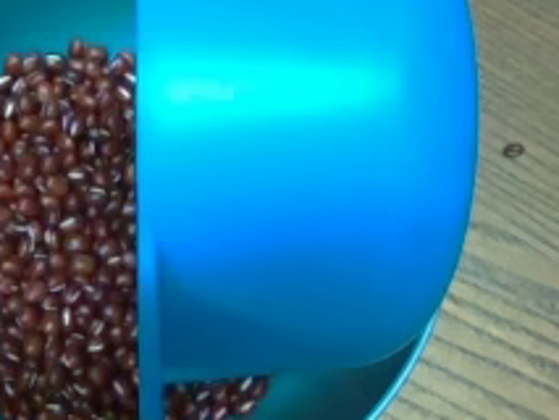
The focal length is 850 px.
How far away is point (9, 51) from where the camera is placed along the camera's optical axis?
266mm

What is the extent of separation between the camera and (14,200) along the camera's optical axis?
0.253m

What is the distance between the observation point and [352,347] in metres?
0.109

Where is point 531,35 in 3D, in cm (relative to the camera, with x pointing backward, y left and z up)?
(-35.2, -9.8, 6.8)

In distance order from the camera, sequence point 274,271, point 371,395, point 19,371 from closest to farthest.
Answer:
point 274,271 → point 371,395 → point 19,371

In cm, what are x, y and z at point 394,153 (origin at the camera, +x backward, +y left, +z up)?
(-10.0, -1.3, 0.6)

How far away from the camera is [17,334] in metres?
0.244

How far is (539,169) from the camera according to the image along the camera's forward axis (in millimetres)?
339

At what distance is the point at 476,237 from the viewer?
0.329 m

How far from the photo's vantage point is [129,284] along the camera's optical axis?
0.252 metres

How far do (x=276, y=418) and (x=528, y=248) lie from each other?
135 mm

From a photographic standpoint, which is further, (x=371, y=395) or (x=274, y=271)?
(x=371, y=395)

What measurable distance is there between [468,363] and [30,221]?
0.546ft

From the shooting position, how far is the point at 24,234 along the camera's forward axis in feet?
0.821

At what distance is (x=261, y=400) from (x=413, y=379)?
77 mm

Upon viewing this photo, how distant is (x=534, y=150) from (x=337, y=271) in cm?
25.7

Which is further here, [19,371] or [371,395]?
[19,371]

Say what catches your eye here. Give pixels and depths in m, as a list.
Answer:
- blue scoop (303, 124): 0.097 m
